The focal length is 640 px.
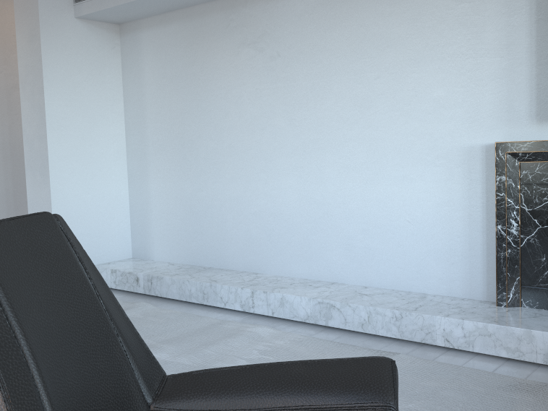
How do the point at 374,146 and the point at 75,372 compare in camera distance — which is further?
the point at 374,146

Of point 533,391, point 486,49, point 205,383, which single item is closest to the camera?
point 205,383

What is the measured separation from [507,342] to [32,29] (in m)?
3.45

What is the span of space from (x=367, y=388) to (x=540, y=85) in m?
2.05

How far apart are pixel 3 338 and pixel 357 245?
2.72 m

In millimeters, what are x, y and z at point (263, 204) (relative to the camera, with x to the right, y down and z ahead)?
(-66, -9, 3970)

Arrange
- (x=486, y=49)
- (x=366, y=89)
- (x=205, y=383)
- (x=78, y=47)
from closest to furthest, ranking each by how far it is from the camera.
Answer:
(x=205, y=383) → (x=486, y=49) → (x=366, y=89) → (x=78, y=47)

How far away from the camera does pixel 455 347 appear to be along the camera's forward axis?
2.87m

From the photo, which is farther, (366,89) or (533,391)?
(366,89)

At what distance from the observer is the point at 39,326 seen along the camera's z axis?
1115 mm

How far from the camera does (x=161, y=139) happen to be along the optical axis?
4.49 m

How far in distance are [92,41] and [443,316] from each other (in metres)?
3.06

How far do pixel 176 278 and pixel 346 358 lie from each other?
102 inches

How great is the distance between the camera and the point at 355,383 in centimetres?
140

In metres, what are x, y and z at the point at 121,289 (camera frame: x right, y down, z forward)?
(-1.04, 0.57, 4.31)

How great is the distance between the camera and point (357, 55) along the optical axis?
3.47 meters

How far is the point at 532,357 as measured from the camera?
2672mm

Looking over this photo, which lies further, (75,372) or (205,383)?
(205,383)

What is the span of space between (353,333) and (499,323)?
28.7 inches

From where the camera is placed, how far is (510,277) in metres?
3.02

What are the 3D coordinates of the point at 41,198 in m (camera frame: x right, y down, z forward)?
(-1.59, -0.04, 4.32)

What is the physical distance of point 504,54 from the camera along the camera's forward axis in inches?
118

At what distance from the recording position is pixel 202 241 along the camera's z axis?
4.33 m
